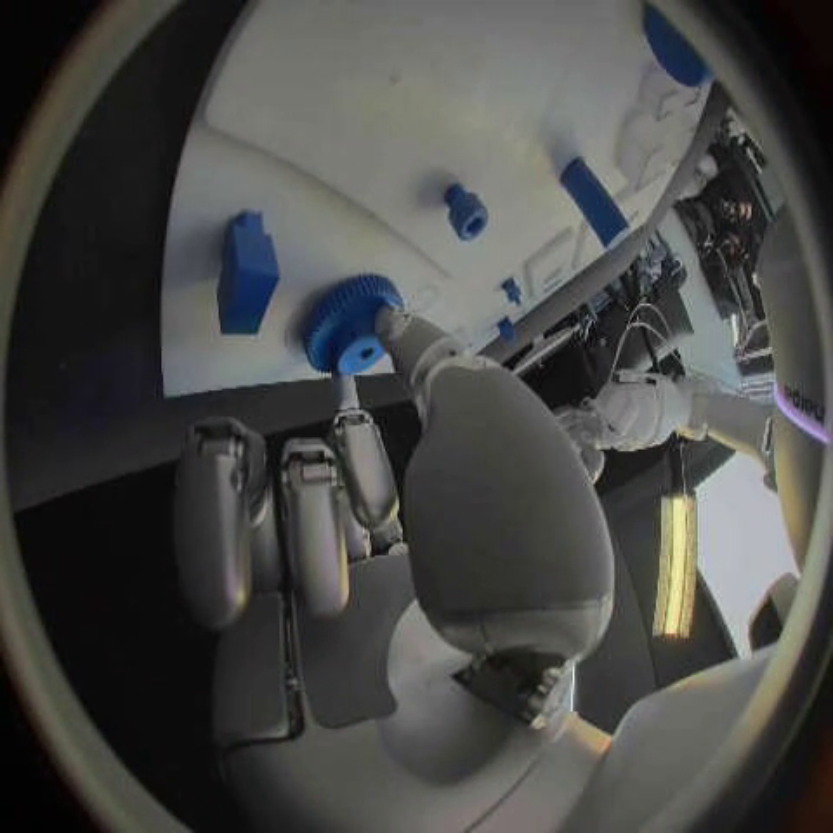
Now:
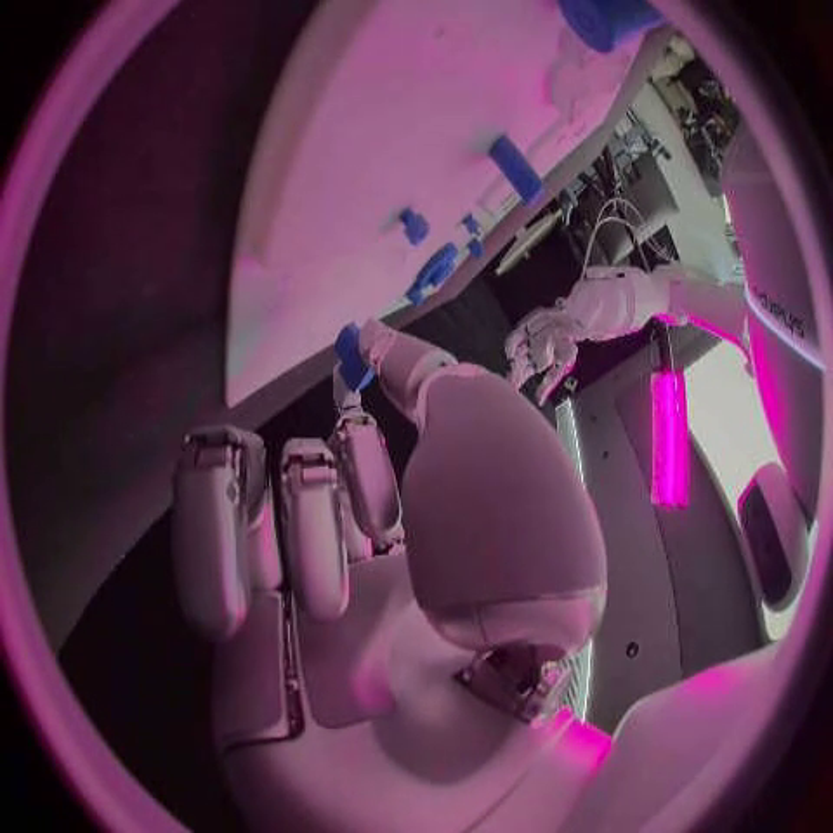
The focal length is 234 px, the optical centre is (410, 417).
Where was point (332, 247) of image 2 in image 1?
[334, 170]
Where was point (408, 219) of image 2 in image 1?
[455, 198]
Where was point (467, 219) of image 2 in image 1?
[508, 284]
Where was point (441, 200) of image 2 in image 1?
[495, 220]
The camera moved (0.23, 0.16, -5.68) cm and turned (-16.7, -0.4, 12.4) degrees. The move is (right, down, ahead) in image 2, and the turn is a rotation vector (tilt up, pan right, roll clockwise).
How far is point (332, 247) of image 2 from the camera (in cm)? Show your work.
In image 1: (334, 170)
Lens distortion: too large to triangulate
Depth by eye ≈ 8.7 cm
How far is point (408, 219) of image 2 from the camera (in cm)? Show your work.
In image 1: (455, 198)
Lens distortion: too large to triangulate
Depth by eye ≈ 10.3 cm
